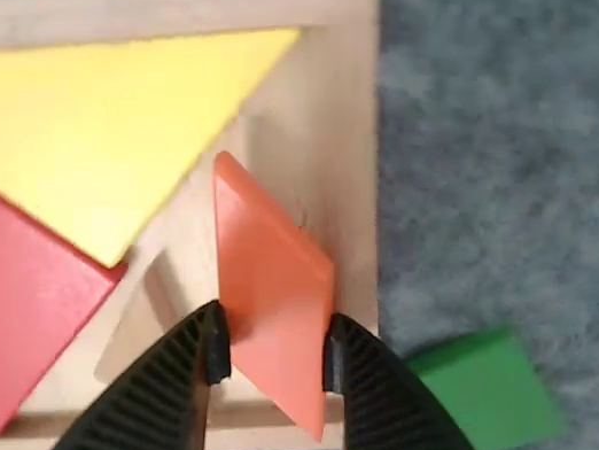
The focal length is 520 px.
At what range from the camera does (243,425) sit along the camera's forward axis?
0.484 feet

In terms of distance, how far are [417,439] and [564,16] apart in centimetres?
9.0

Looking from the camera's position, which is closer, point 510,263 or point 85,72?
point 85,72

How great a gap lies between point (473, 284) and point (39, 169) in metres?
0.11

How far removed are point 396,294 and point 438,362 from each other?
0.84 inches

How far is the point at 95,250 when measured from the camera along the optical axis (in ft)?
0.41

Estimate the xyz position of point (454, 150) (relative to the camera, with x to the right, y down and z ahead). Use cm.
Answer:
(3.6, -1.7, 12.1)

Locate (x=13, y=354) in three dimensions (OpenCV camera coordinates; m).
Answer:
(-0.075, 0.034, 0.135)

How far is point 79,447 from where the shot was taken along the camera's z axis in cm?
8.2

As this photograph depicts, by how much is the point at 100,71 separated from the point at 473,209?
3.53 inches

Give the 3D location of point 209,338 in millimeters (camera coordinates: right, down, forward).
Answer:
(-20, 25, 112)

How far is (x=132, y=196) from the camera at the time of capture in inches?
4.69

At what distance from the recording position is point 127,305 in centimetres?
13.8

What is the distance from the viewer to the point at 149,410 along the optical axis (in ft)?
0.29

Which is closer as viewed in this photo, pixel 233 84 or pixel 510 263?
pixel 233 84

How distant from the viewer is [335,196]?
12.0 centimetres

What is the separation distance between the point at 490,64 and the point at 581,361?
0.280 ft

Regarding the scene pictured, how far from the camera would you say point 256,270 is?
11.9cm

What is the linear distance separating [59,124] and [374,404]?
87mm

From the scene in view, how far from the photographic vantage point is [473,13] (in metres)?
0.11
